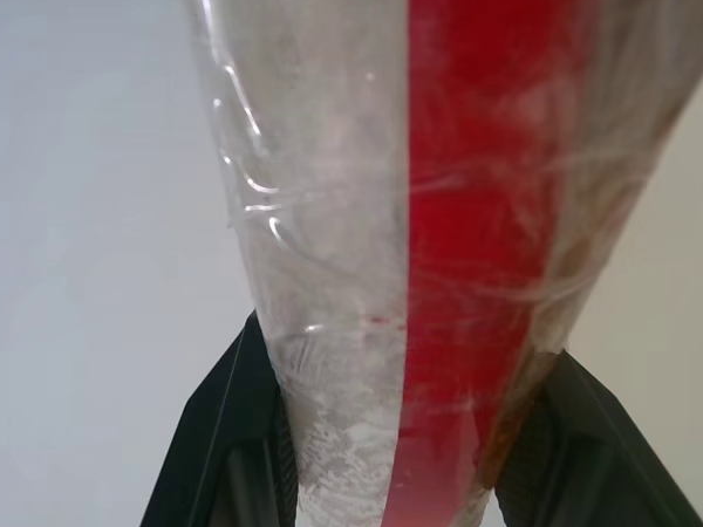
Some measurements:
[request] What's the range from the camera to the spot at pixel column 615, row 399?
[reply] 7.0 cm
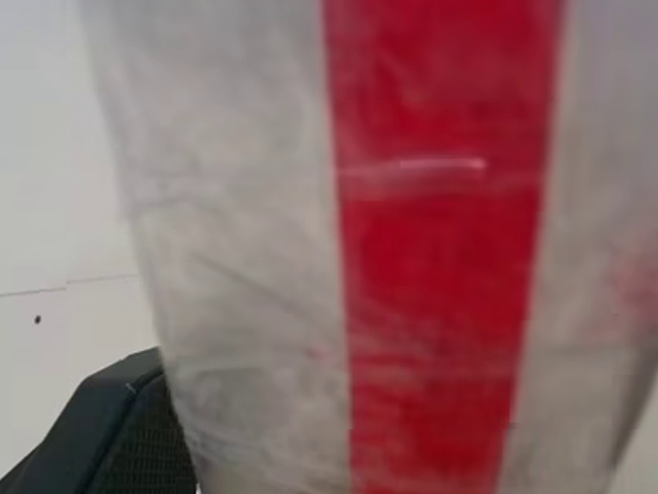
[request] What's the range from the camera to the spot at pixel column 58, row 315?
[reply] 20.9 cm
